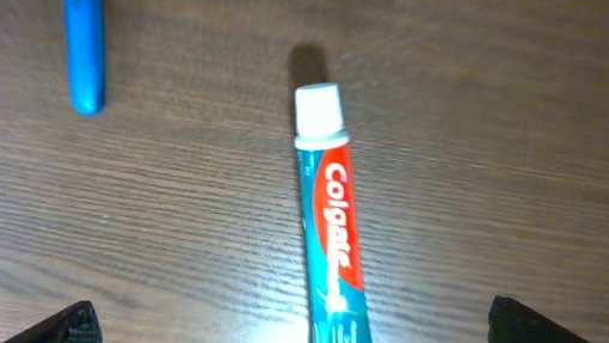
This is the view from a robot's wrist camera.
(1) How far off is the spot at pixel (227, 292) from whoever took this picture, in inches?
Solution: Looks like 7.3 in.
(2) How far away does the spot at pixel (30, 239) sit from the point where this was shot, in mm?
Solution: 167 mm or so.
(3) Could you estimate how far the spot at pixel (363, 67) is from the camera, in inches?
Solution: Maybe 6.6 in.
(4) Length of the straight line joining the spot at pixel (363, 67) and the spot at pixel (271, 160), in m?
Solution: roughly 0.056 m
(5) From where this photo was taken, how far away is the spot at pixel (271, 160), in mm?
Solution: Roughly 171 mm.
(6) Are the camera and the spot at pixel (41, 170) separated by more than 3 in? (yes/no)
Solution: yes
